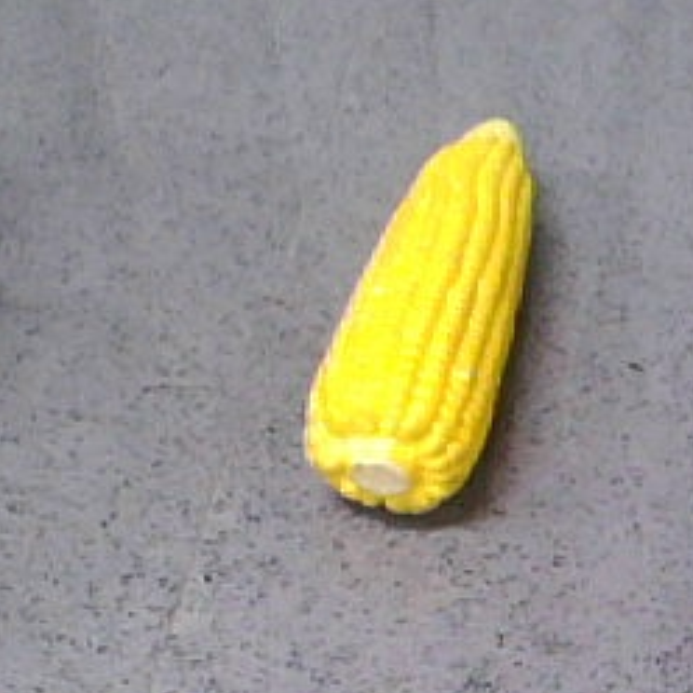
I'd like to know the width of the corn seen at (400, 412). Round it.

5 centimetres.

